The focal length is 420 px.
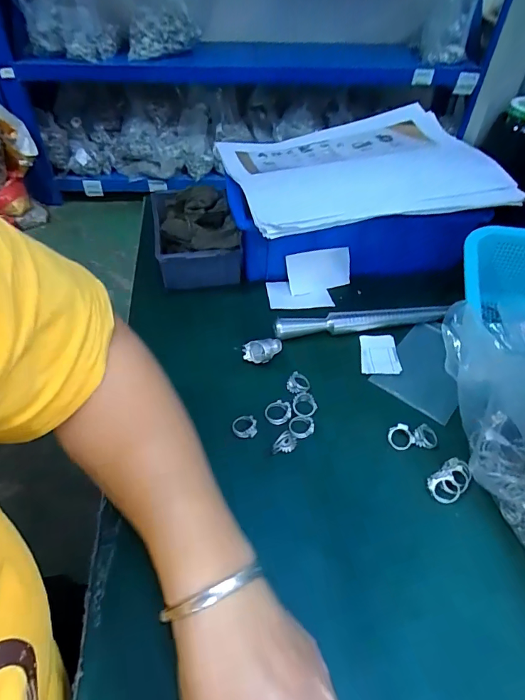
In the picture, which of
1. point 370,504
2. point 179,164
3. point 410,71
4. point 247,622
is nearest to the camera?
point 247,622

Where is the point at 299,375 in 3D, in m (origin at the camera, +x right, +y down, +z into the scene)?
(0.036, 0.025, 0.411)

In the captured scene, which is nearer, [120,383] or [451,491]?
[120,383]

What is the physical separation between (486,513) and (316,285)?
284 millimetres

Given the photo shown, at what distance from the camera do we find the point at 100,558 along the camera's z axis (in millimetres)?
299

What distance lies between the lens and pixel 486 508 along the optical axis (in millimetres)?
330

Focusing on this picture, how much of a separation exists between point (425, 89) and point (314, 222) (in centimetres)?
153.0

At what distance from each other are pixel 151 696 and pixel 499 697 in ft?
0.688

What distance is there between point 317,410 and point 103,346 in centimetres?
20.9

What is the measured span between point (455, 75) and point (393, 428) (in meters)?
1.640

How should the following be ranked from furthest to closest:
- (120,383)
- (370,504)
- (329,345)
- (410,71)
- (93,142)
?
(93,142) → (410,71) → (329,345) → (370,504) → (120,383)

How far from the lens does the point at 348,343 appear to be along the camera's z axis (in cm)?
44.5

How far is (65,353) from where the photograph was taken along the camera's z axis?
0.215 meters

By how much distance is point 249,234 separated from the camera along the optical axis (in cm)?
44.9

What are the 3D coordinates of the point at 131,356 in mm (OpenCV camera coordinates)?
(-84, 4, 269)

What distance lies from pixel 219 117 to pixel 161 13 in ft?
1.263

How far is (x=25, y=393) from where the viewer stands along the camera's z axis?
0.660 ft

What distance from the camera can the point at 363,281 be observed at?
507mm

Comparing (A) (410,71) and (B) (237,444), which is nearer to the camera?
(B) (237,444)

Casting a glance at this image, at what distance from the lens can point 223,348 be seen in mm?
437

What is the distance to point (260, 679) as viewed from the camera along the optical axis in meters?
0.188

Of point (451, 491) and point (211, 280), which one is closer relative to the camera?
point (451, 491)

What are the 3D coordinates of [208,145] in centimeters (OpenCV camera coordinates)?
(-23.7, -90.1, 186.2)
